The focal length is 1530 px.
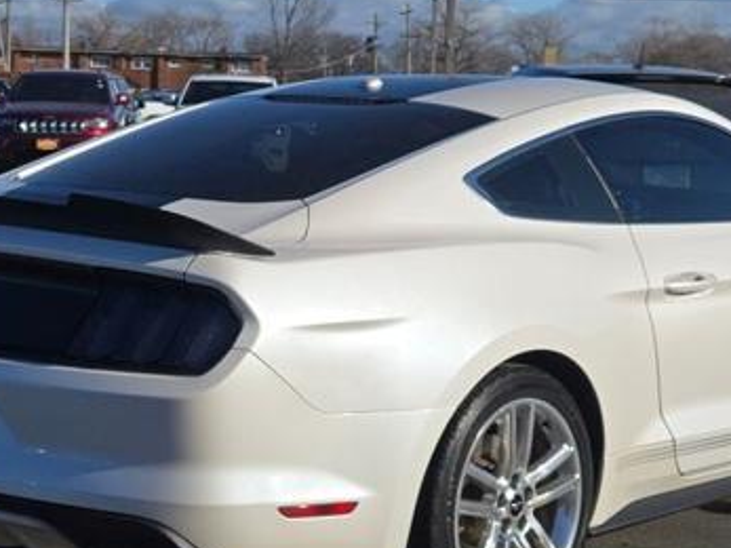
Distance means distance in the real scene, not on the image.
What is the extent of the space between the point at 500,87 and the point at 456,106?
0.31m

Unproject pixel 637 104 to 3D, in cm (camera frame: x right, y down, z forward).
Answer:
(90, -56, 508)

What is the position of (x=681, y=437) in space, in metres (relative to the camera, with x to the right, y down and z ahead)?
(0.99, 0.51, 4.79)

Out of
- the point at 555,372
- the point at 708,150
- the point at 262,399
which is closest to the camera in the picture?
the point at 262,399

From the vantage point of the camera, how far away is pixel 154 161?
4.82 meters

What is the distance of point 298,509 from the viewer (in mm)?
3723

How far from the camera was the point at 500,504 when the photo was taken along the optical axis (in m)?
4.25

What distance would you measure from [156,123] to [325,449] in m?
1.98

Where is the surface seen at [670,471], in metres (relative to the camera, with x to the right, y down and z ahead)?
(0.96, 0.62, 4.81)

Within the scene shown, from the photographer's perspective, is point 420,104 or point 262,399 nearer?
point 262,399

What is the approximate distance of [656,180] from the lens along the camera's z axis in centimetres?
510

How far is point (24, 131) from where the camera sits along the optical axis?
22.2 meters

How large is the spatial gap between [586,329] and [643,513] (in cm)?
73

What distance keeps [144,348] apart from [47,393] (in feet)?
0.85

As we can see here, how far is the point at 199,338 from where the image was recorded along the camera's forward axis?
3.65 m

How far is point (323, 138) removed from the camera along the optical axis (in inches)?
188

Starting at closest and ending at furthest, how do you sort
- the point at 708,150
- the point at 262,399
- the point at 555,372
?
the point at 262,399, the point at 555,372, the point at 708,150

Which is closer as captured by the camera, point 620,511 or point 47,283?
point 47,283

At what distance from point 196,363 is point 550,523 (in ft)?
4.49

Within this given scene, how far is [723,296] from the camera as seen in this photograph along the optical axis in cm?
495

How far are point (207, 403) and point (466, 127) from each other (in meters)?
1.50

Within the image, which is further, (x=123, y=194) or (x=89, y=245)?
(x=123, y=194)

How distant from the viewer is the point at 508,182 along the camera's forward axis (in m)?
4.55
